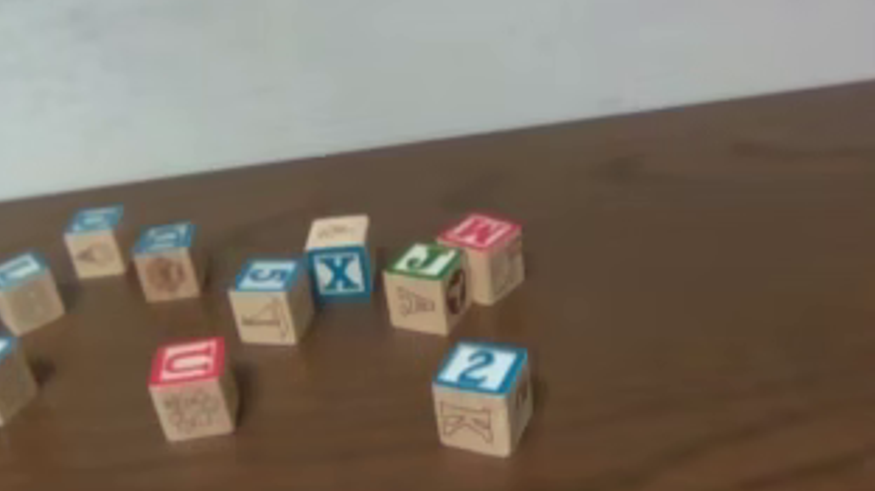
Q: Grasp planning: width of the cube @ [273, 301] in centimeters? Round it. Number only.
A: 4
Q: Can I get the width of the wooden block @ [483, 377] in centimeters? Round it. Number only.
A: 4
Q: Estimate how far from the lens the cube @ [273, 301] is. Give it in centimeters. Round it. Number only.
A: 43
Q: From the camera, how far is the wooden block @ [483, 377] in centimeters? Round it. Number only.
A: 34
